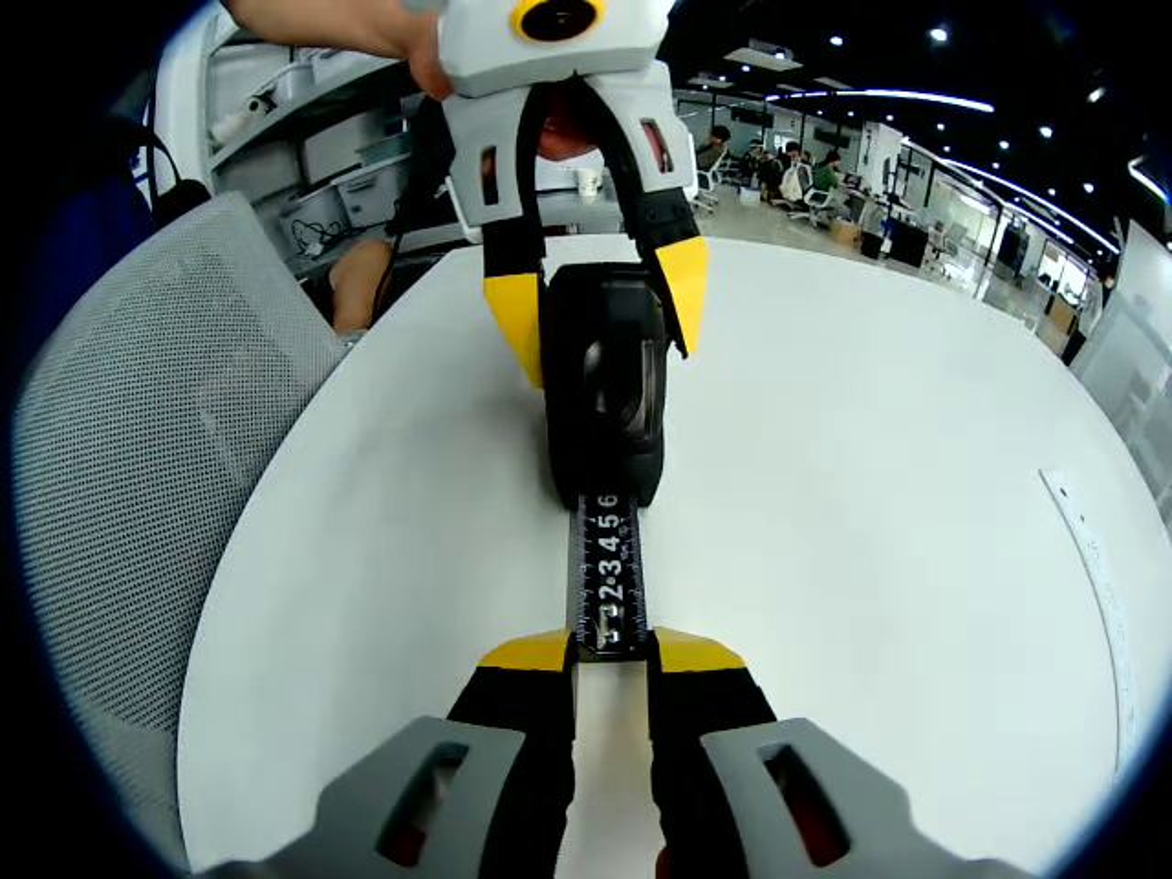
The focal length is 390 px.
In reality, the tape measure is 2.2 centimetres wide.
The tape measure lies at roughly 13.1 centimetres from the camera.
